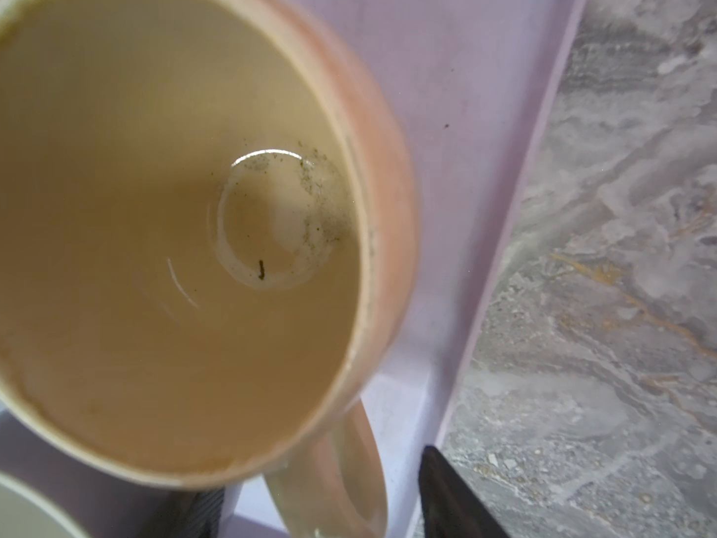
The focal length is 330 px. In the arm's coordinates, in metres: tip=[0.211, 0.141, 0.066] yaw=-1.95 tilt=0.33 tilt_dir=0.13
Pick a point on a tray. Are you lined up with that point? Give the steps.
Tray: at (465, 52)
Spot straight below the gripper: (318, 467)
Offset right in the picture ≈ 0.043 m
Offset up in the picture ≈ 0.119 m
Picture right, in the arm's axes = (cos(yaw), sin(yaw)) = (cos(-1.95), sin(-1.95)) = (-0.370, -0.929)
Picture up, in the arm's axes = (-sin(yaw), cos(yaw)) = (0.929, -0.370)
Move = offset right × picture right + offset up × picture up = 0.043 × (-0.370, -0.929) + 0.119 × (0.929, -0.370) = (0.095, -0.084) m
New position = tip + move = (0.211, 0.141) + (0.095, -0.084) = (0.306, 0.057) m
Distance to move = √(0.095² + (-0.084)²) = 0.127 m
Lined up (within 0.02 m)? 0.127 ≥ 0.02, so no
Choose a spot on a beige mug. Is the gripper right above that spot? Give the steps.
Beige mug: at (244, 190)
Spot straight below the gripper: (318, 467)
Offset right in the picture ≈ -0.037 m
Offset up in the picture ≈ 0.076 m
Picture right, in the arm's axes = (cos(yaw), sin(yaw)) = (cos(-1.95), sin(-1.95)) = (-0.370, -0.929)
Picture up, in the arm's axes = (-sin(yaw), cos(yaw)) = (0.929, -0.370)
Move = offset right × picture right + offset up × picture up = -0.037 × (-0.370, -0.929) + 0.076 × (0.929, -0.370) = (0.084, 0.006) m
New position = tip + move = (0.211, 0.141) + (0.084, 0.006) = (0.295, 0.147) m
Distance to move = √(0.084² + 0.006²) = 0.084 m
Lined up (within 0.02 m)? 0.084 ≥ 0.02, so no
